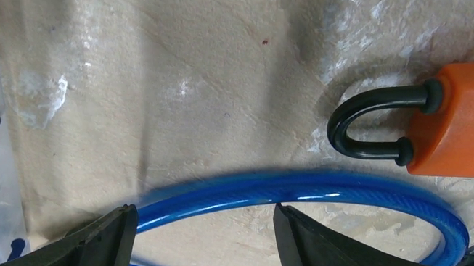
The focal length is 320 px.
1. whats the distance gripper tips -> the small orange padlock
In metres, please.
About 0.098 meters from the small orange padlock.
